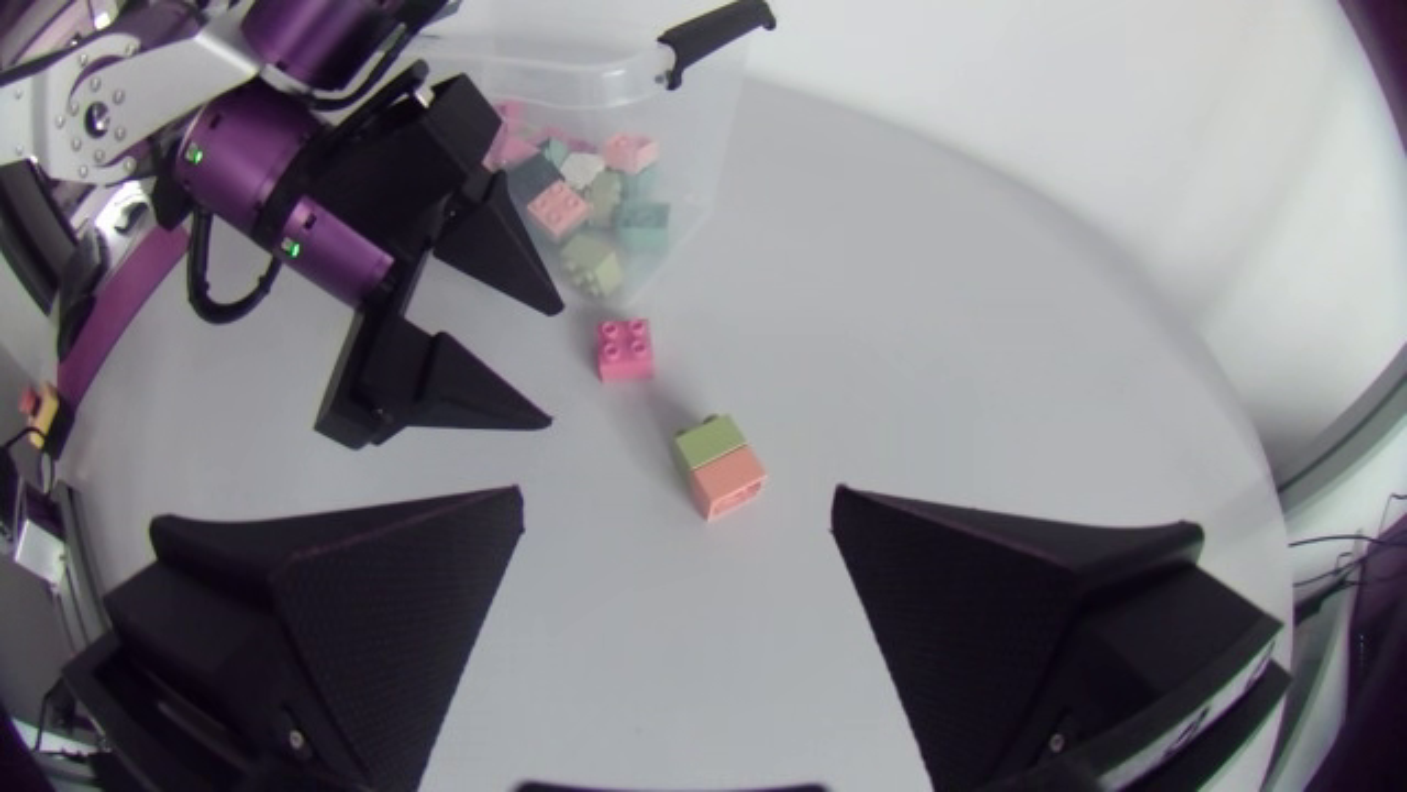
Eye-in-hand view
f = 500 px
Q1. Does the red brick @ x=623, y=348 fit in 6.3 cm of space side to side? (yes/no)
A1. yes

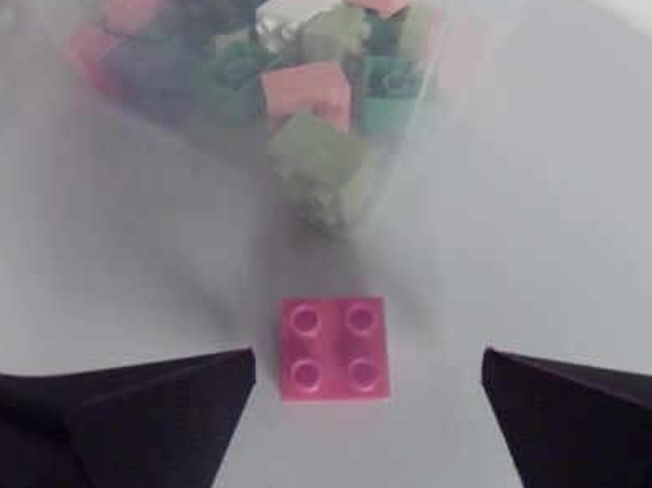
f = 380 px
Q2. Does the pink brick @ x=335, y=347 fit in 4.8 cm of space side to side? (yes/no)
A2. yes

